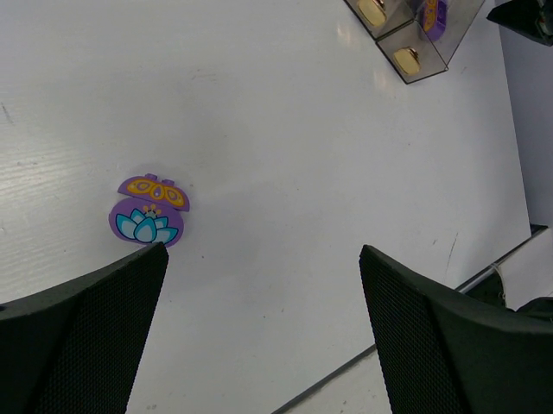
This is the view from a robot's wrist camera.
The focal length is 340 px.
(1) How much more forward travel do the fingers need to be level with the purple lego at [143, 219]? (in m)
Solution: 0.096 meters
(2) what's the side-to-side gap from the fingers to the purple lego at [143, 219]
(in m)
Solution: Left 0.110 meters
